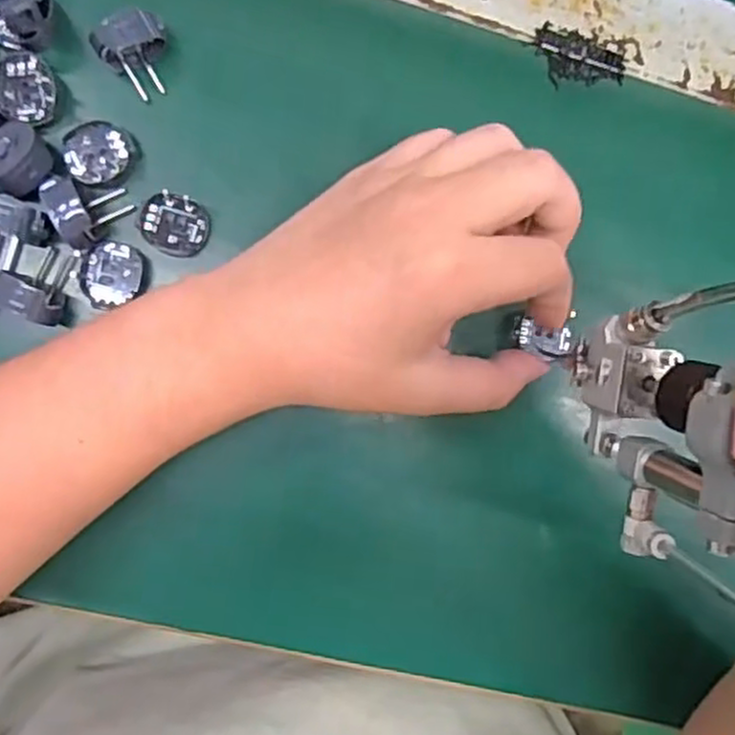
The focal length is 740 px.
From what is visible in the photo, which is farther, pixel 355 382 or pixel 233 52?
pixel 233 52

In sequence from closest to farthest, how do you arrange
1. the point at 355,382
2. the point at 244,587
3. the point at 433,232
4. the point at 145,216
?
the point at 433,232 < the point at 355,382 < the point at 145,216 < the point at 244,587

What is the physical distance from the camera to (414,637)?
367mm

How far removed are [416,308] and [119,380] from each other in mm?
107

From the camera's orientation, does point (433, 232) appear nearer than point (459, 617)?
Yes

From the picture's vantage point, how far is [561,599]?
0.354m

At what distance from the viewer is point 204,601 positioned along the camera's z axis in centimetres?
34.2

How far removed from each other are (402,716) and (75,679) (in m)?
0.161

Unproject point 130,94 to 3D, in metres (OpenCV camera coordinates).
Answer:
(-0.101, -0.118, 0.317)

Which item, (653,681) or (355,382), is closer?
(355,382)

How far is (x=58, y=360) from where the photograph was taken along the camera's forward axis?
26.8 cm

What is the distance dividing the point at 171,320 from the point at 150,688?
17.6 centimetres

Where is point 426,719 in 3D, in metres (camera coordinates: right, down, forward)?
(0.030, 0.174, 0.371)

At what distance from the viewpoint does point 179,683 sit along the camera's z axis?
34.0cm

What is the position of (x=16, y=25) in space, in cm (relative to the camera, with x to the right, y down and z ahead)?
(-13.5, -13.2, 28.5)

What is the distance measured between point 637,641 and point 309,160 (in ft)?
0.875

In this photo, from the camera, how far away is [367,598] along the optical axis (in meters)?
0.364

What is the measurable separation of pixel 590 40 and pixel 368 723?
33.3 centimetres

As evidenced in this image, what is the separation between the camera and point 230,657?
14.56 inches

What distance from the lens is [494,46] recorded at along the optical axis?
1.091 feet

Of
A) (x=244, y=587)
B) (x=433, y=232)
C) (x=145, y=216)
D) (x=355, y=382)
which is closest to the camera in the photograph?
(x=433, y=232)

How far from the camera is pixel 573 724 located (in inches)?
18.43
